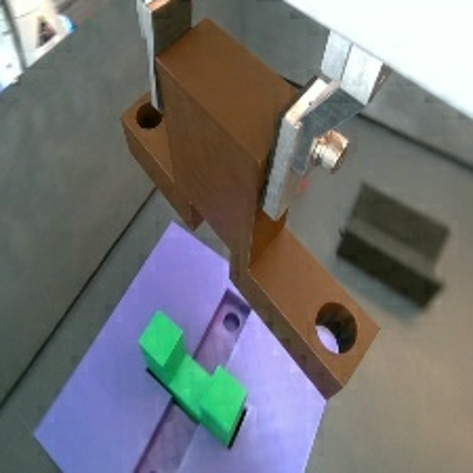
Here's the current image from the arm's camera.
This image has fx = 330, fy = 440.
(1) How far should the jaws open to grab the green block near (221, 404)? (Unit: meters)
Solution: 0.033 metres
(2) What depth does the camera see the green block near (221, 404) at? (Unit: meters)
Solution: 0.279 metres
